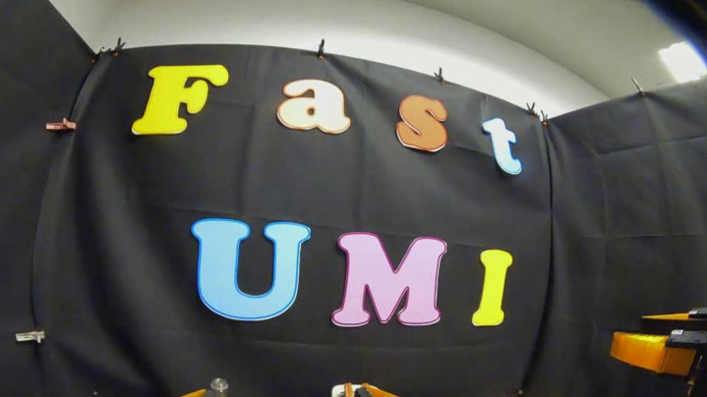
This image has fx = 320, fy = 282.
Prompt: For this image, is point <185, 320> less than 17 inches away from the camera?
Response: no

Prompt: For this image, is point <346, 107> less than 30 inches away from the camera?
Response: no

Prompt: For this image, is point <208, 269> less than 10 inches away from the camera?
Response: no

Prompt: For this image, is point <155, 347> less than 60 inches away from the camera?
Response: yes

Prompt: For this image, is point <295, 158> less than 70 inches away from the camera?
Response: yes

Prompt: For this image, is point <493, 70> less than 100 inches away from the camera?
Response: yes

